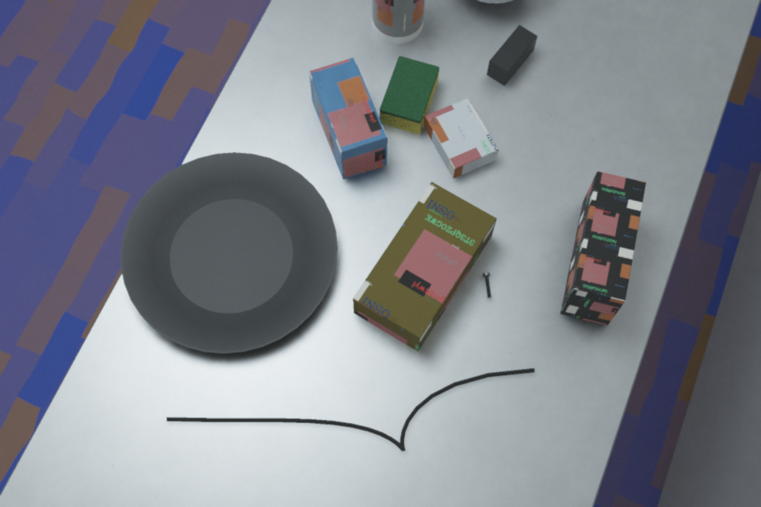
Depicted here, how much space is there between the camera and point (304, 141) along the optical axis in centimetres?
130.6

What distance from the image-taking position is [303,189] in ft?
4.127

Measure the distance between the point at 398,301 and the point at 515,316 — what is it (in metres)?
0.155

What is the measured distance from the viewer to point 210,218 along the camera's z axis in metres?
1.260

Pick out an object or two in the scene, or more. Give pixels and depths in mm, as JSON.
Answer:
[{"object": "plate", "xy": [228, 253], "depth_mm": 1243}]

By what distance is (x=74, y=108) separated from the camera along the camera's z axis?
82.58 inches

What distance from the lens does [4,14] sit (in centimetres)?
218.1

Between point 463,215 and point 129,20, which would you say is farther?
point 129,20

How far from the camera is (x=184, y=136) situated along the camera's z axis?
2.075 metres

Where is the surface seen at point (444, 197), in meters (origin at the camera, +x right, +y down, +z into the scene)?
(0.077, -0.068, 1.215)

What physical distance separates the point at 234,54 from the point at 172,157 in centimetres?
27.2

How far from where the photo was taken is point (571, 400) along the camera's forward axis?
46.56 inches

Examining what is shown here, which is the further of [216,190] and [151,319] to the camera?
[216,190]

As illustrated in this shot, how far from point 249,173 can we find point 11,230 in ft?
3.019

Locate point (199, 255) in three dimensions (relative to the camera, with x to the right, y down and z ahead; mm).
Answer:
(-224, 2, 1242)

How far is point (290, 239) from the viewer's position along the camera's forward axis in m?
1.250

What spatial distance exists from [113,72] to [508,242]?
1195 millimetres

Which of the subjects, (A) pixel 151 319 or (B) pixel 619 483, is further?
(B) pixel 619 483
